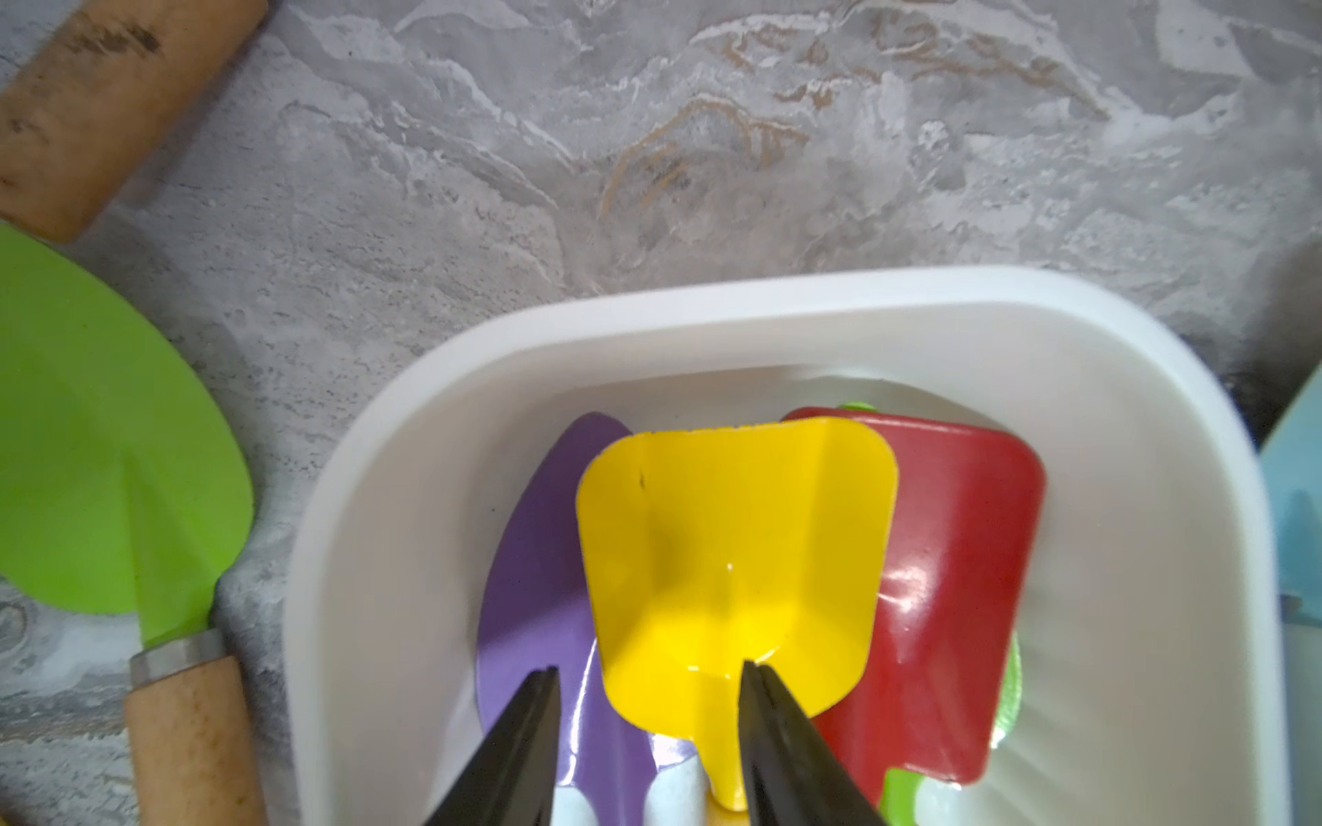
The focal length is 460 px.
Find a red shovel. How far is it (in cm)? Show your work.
Position in the image: (916, 721)
Endpoints: (912, 418), (946, 780)
Size in pixels = sqrt((946 - 912)^2 + (780 - 418)^2) = 364 px
Actual size ≈ 9.3 cm
Distance from the camera = focal length * actual size / size in pixels = 460 * 9.3 / 364 = 11.8 cm
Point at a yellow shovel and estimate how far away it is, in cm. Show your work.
Position in the image: (732, 526)
Endpoints: (597, 630), (876, 605)
Size in pixels = sqrt((876 - 597)^2 + (630 - 605)^2) = 280 px
Actual size ≈ 6.9 cm
Distance from the camera = focal length * actual size / size in pixels = 460 * 6.9 / 280 = 11.3 cm
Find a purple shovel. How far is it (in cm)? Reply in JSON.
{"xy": [534, 623], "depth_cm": 11.8}
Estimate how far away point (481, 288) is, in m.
0.134
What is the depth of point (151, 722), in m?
0.113
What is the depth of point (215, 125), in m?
0.129
